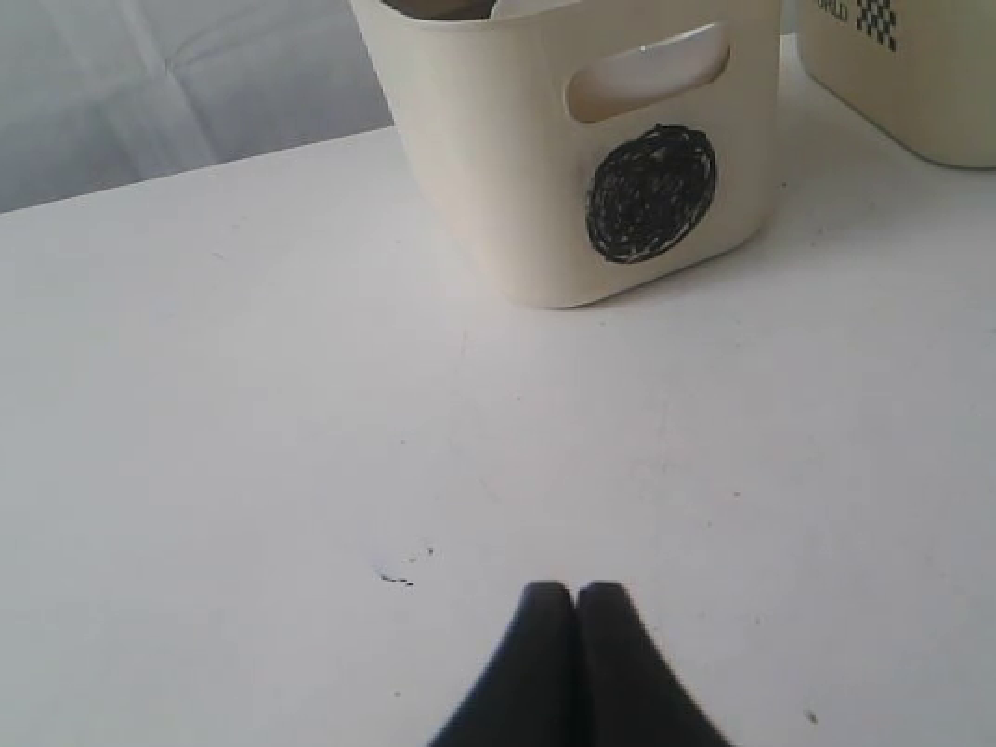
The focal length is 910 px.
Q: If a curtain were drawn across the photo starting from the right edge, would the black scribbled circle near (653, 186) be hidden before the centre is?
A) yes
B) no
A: A
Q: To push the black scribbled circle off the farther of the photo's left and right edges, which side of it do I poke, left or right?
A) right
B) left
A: A
